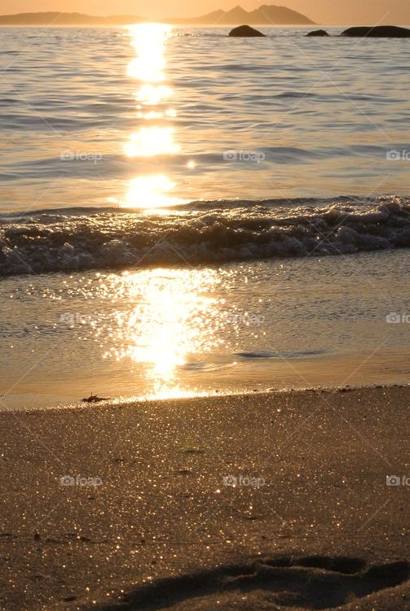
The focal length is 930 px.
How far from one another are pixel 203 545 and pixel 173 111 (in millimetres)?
19990

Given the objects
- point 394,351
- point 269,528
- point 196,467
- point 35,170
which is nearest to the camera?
point 269,528

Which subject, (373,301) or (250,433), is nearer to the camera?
(250,433)

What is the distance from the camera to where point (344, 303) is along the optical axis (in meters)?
7.35

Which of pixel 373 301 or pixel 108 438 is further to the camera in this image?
pixel 373 301

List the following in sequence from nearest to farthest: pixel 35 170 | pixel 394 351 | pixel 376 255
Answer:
pixel 394 351 → pixel 376 255 → pixel 35 170

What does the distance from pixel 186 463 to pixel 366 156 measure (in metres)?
12.5

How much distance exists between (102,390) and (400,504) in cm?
214

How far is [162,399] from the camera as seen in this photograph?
5.08 meters

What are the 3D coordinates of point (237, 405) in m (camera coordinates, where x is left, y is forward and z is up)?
(-0.17, 4.94, -0.53)

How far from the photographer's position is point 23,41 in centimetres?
5400

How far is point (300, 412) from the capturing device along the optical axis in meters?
4.83

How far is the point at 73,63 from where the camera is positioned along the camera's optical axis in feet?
118

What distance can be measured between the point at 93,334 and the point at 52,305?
1.07 m

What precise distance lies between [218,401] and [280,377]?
25.6 inches

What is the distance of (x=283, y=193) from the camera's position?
12781mm

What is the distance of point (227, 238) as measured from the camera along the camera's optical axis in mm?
9980

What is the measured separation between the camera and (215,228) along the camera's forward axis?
398 inches

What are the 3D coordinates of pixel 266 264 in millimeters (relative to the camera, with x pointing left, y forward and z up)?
(-616, 9295, 415)

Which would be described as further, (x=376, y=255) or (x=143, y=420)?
(x=376, y=255)

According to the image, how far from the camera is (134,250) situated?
955 cm

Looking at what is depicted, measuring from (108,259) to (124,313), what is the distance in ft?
7.35

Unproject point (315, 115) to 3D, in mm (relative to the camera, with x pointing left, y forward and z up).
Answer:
(-2544, 21331, 4359)
